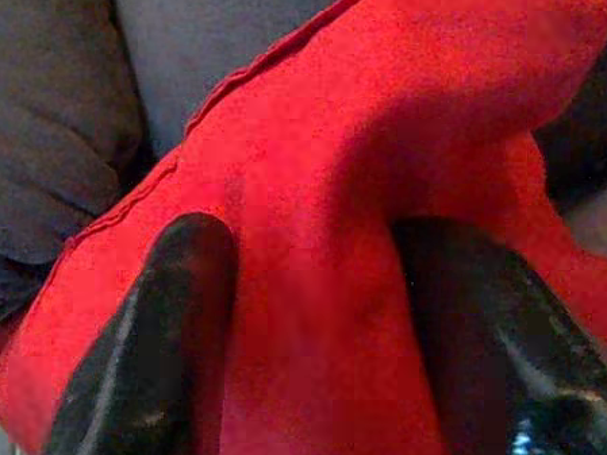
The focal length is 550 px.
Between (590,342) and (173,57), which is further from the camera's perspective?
(173,57)

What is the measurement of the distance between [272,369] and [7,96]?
0.568 ft

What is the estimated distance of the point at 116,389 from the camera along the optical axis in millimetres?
60

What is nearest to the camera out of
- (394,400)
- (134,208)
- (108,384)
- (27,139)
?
(108,384)

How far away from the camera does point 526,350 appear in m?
0.067

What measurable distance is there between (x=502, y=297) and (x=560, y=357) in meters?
0.012

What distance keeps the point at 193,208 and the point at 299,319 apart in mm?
44

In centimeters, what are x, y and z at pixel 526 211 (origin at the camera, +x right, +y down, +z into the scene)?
(3.9, -0.3, 10.0)

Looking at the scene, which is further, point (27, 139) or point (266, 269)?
point (27, 139)

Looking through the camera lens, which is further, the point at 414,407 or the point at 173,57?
the point at 173,57

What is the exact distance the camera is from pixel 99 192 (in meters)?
0.208

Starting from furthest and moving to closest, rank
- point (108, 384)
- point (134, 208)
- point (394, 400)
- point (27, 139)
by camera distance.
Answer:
point (27, 139) → point (134, 208) → point (394, 400) → point (108, 384)

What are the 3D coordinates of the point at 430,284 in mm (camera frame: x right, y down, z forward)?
(20, 9, 87)

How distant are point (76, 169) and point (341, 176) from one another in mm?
149

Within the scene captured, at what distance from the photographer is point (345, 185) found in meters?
0.088

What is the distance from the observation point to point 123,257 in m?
0.156

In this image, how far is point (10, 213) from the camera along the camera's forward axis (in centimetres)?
19.3

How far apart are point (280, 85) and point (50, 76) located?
143 mm

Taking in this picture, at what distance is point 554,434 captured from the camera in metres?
0.062

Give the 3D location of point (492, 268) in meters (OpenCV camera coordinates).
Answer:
(0.027, 0.006, 0.081)

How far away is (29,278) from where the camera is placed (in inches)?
8.28

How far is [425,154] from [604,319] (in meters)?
0.039

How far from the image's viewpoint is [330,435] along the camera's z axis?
0.287 ft
